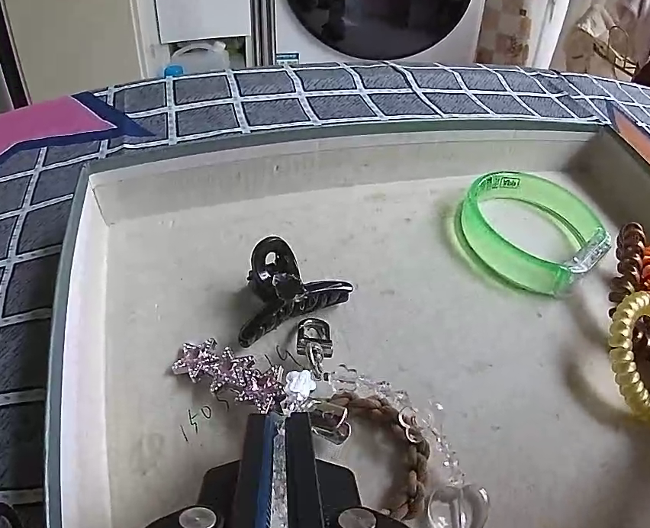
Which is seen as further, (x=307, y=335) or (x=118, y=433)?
(x=307, y=335)

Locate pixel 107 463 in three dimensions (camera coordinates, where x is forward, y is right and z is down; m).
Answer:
(0.128, -0.069, 0.063)

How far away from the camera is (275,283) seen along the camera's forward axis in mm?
161

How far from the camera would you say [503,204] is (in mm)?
232

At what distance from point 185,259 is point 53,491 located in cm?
11.5

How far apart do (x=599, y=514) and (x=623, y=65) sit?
105.5 cm

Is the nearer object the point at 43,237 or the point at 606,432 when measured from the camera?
the point at 606,432

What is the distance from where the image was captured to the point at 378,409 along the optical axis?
14.2 cm

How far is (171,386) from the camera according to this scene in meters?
0.150

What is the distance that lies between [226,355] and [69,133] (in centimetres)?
21.6

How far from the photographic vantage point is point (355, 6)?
1072 millimetres

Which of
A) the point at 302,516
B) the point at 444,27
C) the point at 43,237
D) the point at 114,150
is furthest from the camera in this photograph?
the point at 444,27

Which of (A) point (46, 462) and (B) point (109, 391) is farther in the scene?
(B) point (109, 391)

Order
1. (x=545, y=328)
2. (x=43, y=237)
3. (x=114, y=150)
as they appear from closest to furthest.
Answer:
1. (x=545, y=328)
2. (x=43, y=237)
3. (x=114, y=150)

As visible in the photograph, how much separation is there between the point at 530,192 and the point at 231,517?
8.71 inches

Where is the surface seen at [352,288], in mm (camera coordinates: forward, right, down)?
(173, 10, 9)

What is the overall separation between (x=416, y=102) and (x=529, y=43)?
50.04 inches

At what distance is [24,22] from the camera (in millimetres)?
685

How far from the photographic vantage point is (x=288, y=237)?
20.3cm

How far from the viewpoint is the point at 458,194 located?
233 mm

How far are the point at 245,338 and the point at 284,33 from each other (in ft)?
3.694

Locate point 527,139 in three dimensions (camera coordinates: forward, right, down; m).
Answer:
(0.242, 0.114, -0.071)

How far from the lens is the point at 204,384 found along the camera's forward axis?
5.96 inches
